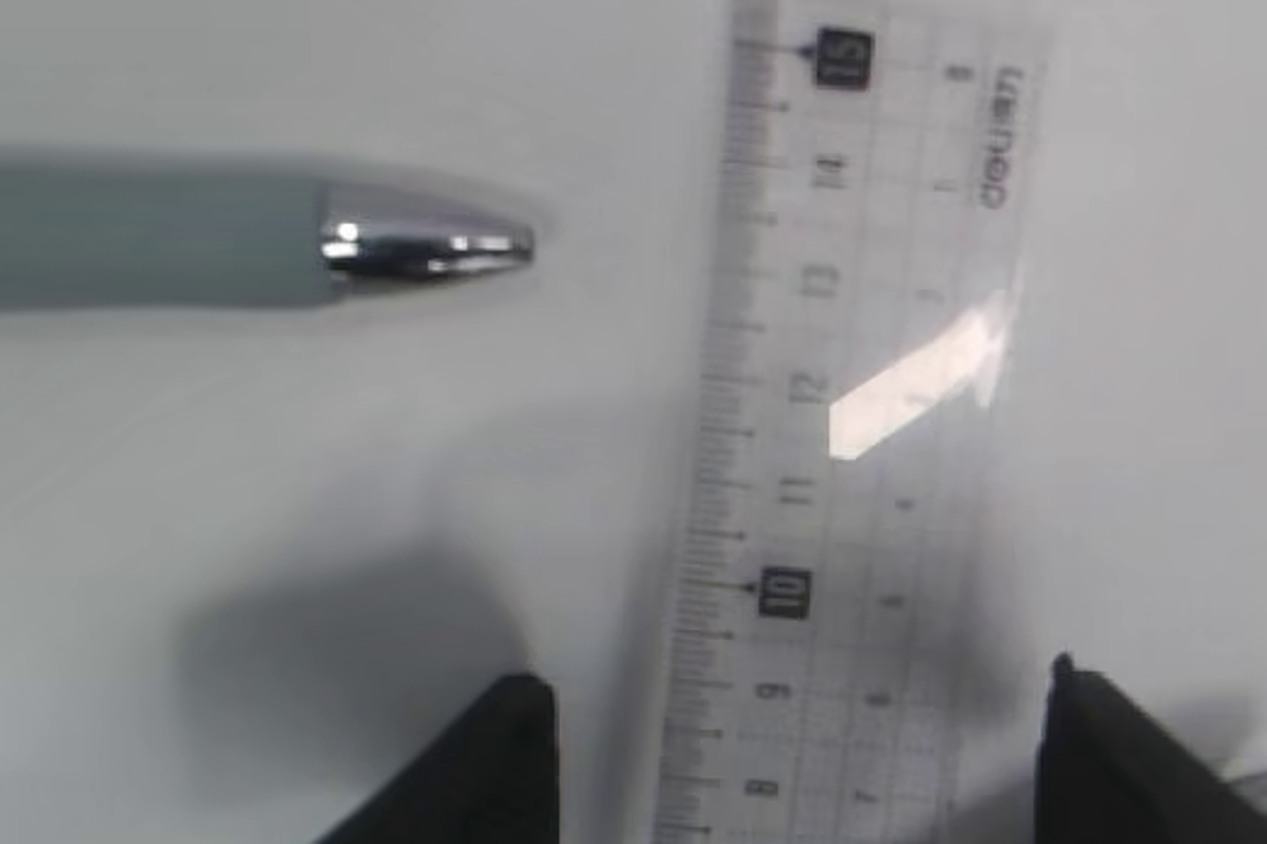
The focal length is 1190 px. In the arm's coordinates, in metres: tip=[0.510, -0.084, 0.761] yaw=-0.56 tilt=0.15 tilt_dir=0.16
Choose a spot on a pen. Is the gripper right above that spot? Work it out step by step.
Pen: at (93, 239)
Spot straight below the gripper: (798, 742)
Offset right in the image ≈ -0.058 m
Offset up in the image ≈ 0.052 m
Image right, in the arm's axes = (cos(yaw), sin(yaw)) = (cos(-0.56), sin(-0.56)) = (0.847, -0.531)
Image up, in the arm's axes = (-sin(yaw), cos(yaw)) = (0.531, 0.847)
Move = offset right * image right + offset up * image up = -0.058 * (0.847, -0.531) + 0.052 * (0.531, 0.847) = (-0.022, 0.075) m
Target = tip + move = (0.510, -0.084) + (-0.022, 0.075) = (0.488, -0.009) m
Distance to move = sqrt((-0.022)^2 + 0.075^2) = 0.078 m
Lined up (within 0.02 m)? 0.078 >= 0.02, so no
